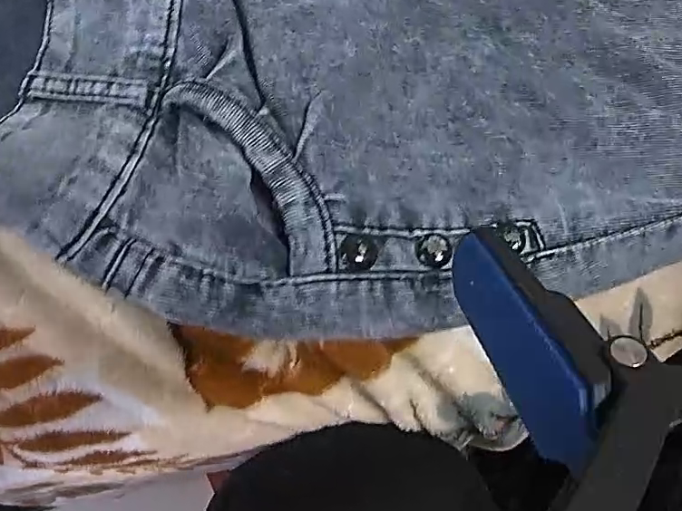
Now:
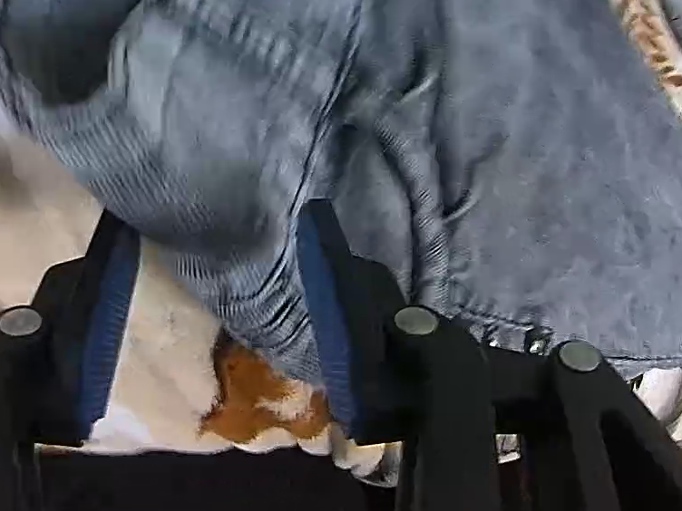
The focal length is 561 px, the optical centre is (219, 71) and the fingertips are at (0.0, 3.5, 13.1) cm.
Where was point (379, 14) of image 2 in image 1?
[181, 32]
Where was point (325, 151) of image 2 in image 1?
[161, 137]
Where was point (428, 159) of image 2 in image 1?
[240, 110]
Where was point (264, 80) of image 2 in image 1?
[95, 108]
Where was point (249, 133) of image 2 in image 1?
[76, 142]
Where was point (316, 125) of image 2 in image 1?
[144, 121]
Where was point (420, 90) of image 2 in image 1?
[220, 66]
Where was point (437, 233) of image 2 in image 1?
[279, 163]
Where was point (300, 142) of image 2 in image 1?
[123, 133]
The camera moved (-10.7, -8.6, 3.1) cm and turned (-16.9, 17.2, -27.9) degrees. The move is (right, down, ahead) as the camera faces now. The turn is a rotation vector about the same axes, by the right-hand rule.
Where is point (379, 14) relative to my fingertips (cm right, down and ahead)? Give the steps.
In image 1: (181, 32)
Lens distortion: small
Without the rotation = (181, 32) rotated by (16.9, -17.2, 27.9) degrees = (70, -206)
Disparity in x = 70 - 379 = -309 px
Pixels from centre = 70 - 219 = -149 px
Depth = (focal length * move right - pixels from centre * move ahead) / disparity = (561 * (-10.7) - (-149) * 3.1) / (-309) = (-6002.7 - (-461.9)) / (-309) = -5540.8 / (-309) = 17.9 cm
Right of the camera: about 5.3 cm
Down from the camera: about -1.9 cm
Offset = (right, down, depth) - fingertips = (5.3, -1.9, 17.9) - (0.0, 3.5, 13.1) = (5.3, -5.4, 4.8) cm
Between the fingers? no
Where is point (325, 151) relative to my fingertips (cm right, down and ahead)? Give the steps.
In image 1: (161, 137)
Lens distortion: small
Without the rotation = (161, 137) rotated by (16.9, -17.2, 27.9) degrees = (-2, -109)
Disparity in x = -2 - 325 = -327 px
Pixels from centre = -2 - 219 = -221 px
Depth = (focal length * move right - pixels from centre * move ahead) / disparity = (561 * (-10.7) - (-221) * 3.1) / (-327) = (-6002.7 - (-685.1)) / (-327) = -5317.6 / (-327) = 16.3 cm
Right of the camera = (x - centre x) * depth / focal length = (325 - 219) * 16.3 / 561 = 3.1 cm
Down from the camera = (y - centre y) * depth / focal length = (151 - 71) * 16.3 / 561 = 2.3 cm
Offset = (right, down, depth) - fingertips = (3.1, 2.3, 16.3) - (0.0, 3.5, 13.1) = (3.1, -1.2, 3.2) cm
Between the fingers? no
